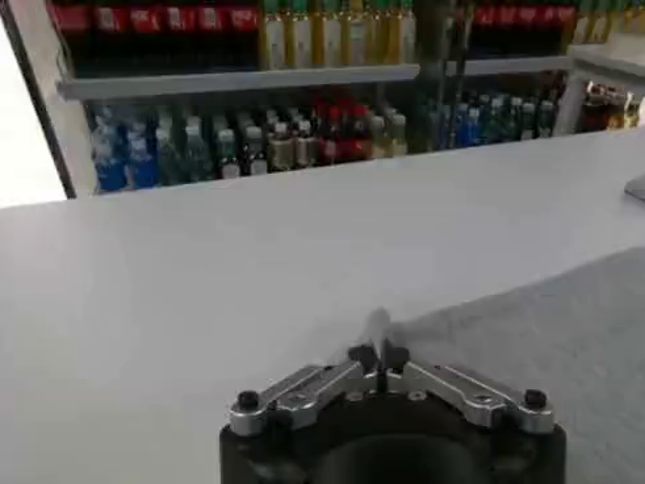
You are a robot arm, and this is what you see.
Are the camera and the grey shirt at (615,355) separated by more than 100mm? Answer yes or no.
Yes
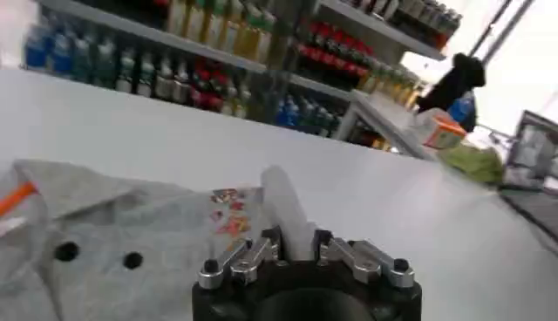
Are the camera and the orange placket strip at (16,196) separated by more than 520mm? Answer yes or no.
No
